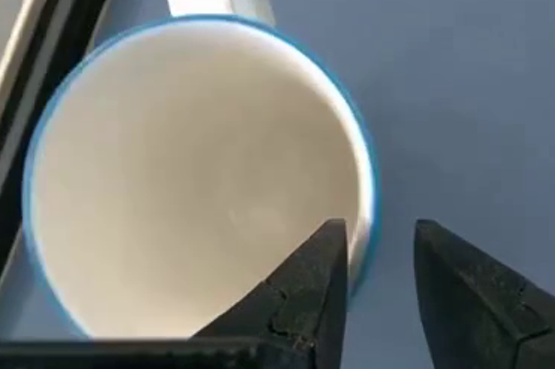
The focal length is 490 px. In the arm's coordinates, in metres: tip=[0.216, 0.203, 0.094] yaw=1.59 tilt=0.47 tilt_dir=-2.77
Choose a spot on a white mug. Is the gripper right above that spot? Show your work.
White mug: pixel (199, 166)
Going straight down, the gripper lands at: (382, 239)
Error right in the picture ≈ -0.057 m
Error up in the picture ≈ 0.019 m
Picture right, in the arm's axes = (cos(yaw), sin(yaw)) = (cos(1.59), sin(1.59)) = (-0.019, 1.000)
Picture up, in the arm's axes = (-sin(yaw), cos(yaw)) = (-1.000, -0.019)
Move = error right · picture right + error up · picture up = -0.057 · (-0.019, 1.000) + 0.019 · (-1.000, -0.019) = (-0.018, -0.057) m
New position = tip + move = (0.216, 0.203) + (-0.018, -0.057) = (0.198, 0.146) m
Distance to move = √((-0.018)² + (-0.057)²) = 0.060 m
Lined up (within 0.02 m)? 0.060 ≥ 0.02, so no
